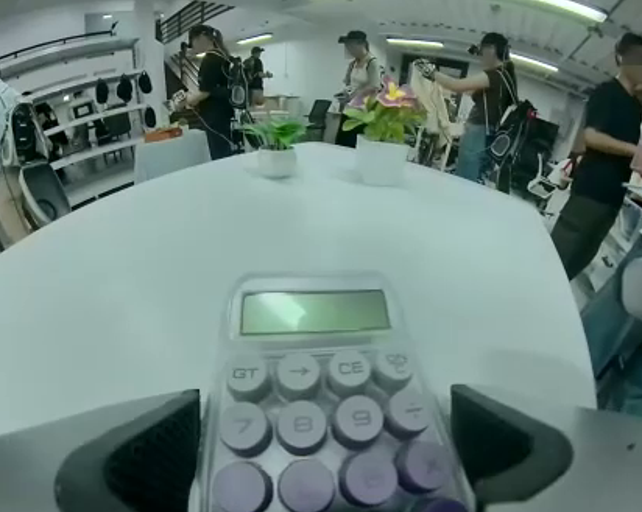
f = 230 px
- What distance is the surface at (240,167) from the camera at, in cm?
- about 39.7 cm
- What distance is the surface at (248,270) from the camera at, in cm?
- about 17.5 cm
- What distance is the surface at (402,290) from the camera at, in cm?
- about 16.7 cm
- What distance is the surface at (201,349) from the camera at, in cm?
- about 11.9 cm
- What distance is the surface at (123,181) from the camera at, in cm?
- about 241.6 cm
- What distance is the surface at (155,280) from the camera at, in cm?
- about 16.0 cm
